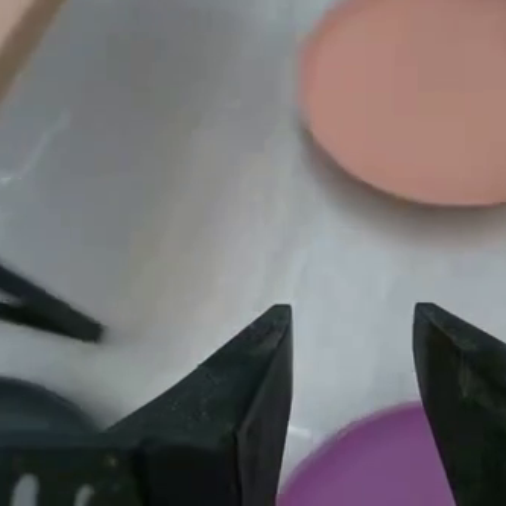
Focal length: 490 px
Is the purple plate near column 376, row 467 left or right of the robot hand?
right
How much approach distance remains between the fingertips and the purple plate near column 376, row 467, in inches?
approx. 3.8 in
